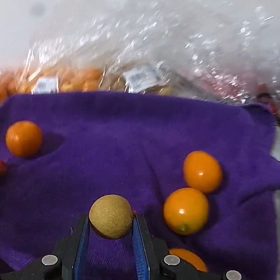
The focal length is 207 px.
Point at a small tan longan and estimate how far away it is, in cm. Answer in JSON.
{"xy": [110, 216], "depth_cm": 11.3}
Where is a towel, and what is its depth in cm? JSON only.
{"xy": [113, 141], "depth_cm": 22.5}
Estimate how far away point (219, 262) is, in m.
0.116
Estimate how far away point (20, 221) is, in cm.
17.1
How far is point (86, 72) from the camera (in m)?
0.303
